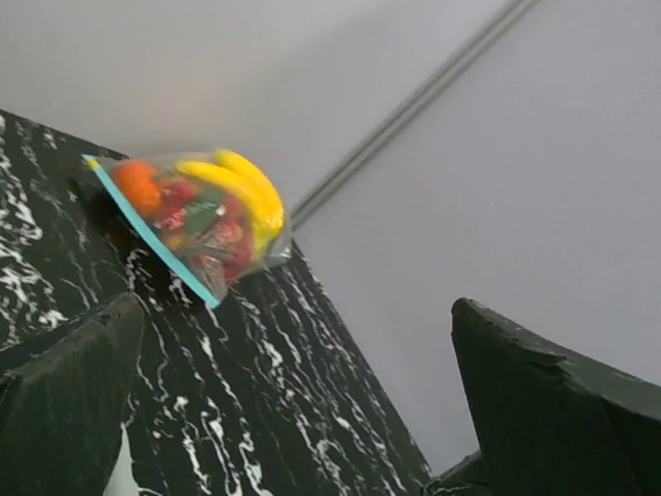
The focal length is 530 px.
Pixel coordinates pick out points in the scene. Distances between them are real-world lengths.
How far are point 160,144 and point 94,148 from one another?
4.16 inches

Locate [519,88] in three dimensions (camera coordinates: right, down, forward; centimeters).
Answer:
(33.5, -28.3, 95.2)

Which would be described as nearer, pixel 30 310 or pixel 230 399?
pixel 30 310

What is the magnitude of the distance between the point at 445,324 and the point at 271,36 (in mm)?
561

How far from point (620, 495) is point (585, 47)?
99.3cm

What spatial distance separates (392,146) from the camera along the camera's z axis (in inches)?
41.78

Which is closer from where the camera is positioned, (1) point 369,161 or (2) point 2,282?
(2) point 2,282

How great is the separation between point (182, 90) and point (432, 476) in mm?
703

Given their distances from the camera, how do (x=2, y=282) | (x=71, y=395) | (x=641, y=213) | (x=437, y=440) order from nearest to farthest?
1. (x=71, y=395)
2. (x=2, y=282)
3. (x=641, y=213)
4. (x=437, y=440)

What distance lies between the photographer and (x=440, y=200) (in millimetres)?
995

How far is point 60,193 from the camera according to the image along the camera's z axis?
2.034 ft

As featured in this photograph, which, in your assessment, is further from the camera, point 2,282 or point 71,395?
point 2,282

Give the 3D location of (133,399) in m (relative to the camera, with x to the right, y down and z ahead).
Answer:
(-0.189, 0.145, 0.500)

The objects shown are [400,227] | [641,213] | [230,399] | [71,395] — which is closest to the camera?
[71,395]

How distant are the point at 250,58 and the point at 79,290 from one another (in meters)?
0.427

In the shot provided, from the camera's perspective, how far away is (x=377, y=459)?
0.760m

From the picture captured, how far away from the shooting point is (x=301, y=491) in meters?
0.594

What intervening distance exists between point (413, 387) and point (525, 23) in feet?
2.239

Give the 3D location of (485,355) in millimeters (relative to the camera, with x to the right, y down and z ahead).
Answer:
(36, 25, 125)

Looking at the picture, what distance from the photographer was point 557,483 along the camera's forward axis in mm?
90

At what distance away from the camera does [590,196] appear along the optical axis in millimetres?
868

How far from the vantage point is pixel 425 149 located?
1.024 m

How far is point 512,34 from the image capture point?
972 mm
